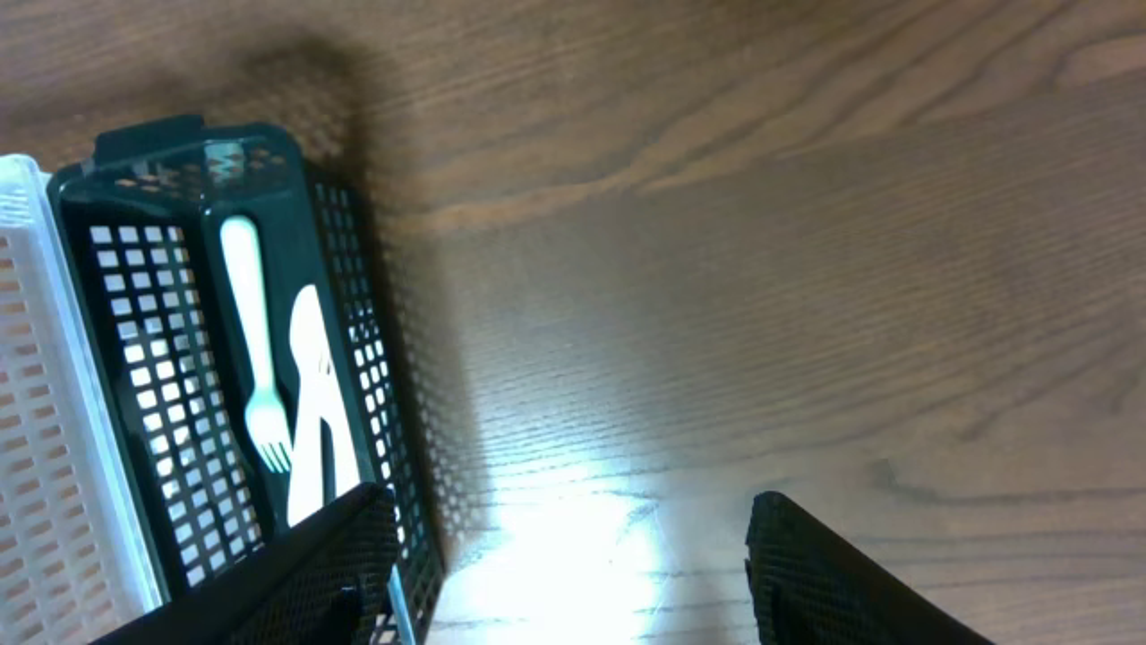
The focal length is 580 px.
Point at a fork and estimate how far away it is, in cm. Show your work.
Pixel: (264, 414)
Opposite edges: (233, 217), (274, 471)
Span in pixels = √((274 − 233)² + (471 − 217)²) = 257 px
Physical span ≈ 15.6 cm
Depth = focal length × physical span ÷ span in pixels = 580 × 15.6 ÷ 257 = 35.2 cm
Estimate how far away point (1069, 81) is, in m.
0.30
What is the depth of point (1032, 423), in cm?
32.3
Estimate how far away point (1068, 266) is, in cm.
31.0
